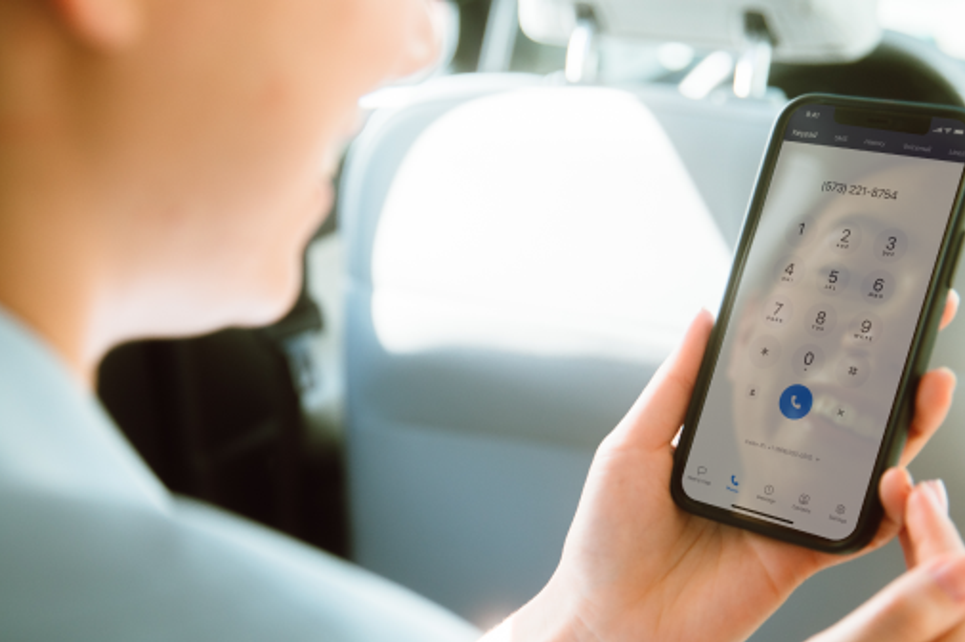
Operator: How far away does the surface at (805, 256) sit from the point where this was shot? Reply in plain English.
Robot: The surface at (805, 256) appears at a camera distance of 42.1 centimetres.
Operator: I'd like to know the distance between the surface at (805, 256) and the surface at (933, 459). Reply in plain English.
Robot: Going straight from the surface at (805, 256) to the surface at (933, 459) covers 11.6 centimetres.
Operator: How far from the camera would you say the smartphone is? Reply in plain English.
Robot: The depth of the smartphone is 41.6 centimetres.
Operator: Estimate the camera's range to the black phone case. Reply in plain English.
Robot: Seen from the camera, the black phone case lies at a depth of 40.6 centimetres.
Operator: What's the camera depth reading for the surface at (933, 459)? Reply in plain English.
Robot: Seen from the camera, the surface at (933, 459) lies at a depth of 48.5 centimetres.
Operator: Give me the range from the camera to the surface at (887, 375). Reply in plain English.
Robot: The range from the camera to the surface at (887, 375) is 41.0 centimetres.
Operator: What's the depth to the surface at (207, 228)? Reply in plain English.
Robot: The range from the camera to the surface at (207, 228) is 31.9 centimetres.
